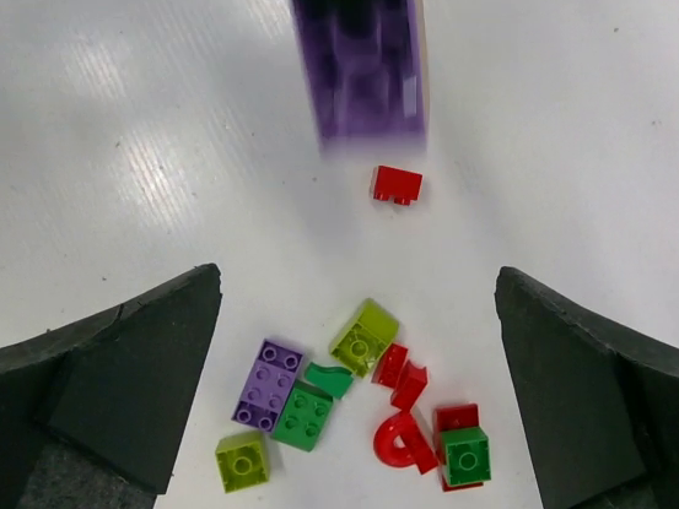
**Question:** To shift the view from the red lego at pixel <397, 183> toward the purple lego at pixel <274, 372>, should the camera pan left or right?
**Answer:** left

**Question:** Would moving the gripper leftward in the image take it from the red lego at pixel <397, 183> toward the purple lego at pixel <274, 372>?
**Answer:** yes

